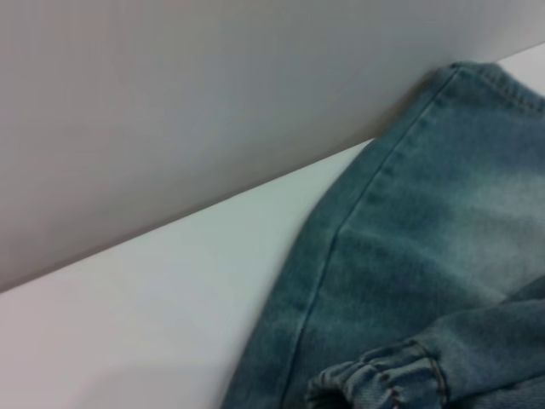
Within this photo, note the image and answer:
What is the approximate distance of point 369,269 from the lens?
267 millimetres

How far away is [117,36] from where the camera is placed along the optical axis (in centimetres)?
20.9

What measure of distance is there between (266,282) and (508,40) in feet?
0.979

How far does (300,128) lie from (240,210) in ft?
0.230

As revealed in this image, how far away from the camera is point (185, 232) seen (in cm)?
28.1

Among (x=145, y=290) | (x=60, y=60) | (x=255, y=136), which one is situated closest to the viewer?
(x=60, y=60)

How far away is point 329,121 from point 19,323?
214 millimetres

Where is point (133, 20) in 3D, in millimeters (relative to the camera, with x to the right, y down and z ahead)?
(-53, -75, 208)

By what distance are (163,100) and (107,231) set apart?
0.084 metres

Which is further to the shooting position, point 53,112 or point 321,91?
point 321,91

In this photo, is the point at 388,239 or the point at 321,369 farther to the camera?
the point at 388,239

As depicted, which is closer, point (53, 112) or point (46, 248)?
point (53, 112)

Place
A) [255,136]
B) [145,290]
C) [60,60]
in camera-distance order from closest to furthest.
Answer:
[60,60]
[145,290]
[255,136]

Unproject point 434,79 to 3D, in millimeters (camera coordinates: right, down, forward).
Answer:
(122, -93, 379)

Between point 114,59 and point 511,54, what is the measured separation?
1.134 ft

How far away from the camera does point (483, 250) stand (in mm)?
284

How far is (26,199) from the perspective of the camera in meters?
0.240

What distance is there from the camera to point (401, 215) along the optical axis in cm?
29.5

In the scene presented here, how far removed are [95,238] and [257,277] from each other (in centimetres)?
9.1

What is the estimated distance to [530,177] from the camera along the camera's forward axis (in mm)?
327

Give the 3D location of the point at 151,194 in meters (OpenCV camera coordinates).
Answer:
(-0.063, -0.007, 0.285)

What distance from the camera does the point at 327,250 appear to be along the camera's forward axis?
0.274 meters

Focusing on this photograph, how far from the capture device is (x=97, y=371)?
0.744ft
